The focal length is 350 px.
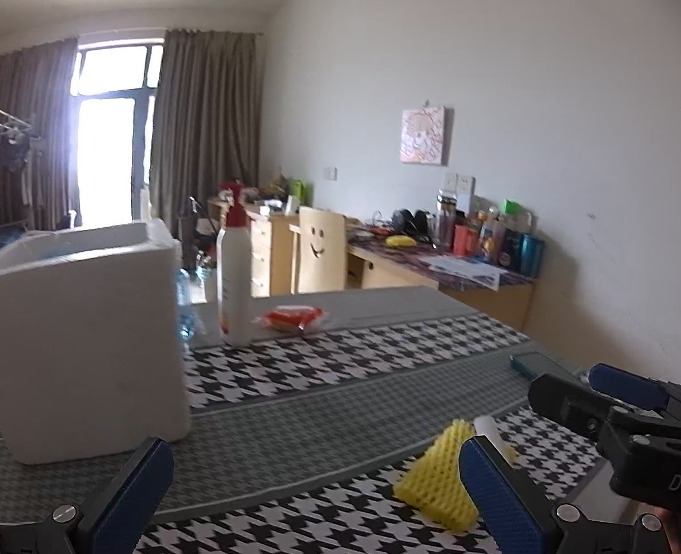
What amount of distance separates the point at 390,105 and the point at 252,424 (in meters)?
1.921

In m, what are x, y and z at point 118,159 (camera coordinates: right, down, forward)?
(-2.321, -1.388, 3.040)

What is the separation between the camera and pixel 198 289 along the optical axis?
9.170 ft

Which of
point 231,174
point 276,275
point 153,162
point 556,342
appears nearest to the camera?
point 556,342

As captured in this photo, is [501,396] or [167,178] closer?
[501,396]

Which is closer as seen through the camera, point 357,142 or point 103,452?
point 103,452

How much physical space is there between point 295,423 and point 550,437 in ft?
0.878

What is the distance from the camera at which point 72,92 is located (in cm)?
243.9

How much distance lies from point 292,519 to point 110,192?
3.939 metres

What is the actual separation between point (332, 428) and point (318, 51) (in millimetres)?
2919

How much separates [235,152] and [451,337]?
366.0 cm

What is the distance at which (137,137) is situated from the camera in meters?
3.087

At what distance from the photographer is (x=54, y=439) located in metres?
0.174

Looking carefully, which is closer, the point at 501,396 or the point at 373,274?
the point at 501,396

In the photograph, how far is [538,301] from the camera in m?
1.154

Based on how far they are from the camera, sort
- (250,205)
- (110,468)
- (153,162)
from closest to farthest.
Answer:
(110,468) < (250,205) < (153,162)

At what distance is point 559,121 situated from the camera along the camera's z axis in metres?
1.006

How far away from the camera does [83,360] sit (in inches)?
7.13

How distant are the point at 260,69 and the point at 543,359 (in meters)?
4.088

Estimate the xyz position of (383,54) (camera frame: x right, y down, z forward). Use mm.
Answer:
(278, -1367, 1786)

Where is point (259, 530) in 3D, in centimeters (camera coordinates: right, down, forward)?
(-5.0, 15.9, 17.3)

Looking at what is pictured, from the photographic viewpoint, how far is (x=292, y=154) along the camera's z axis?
2.953m

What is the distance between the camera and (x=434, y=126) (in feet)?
5.025
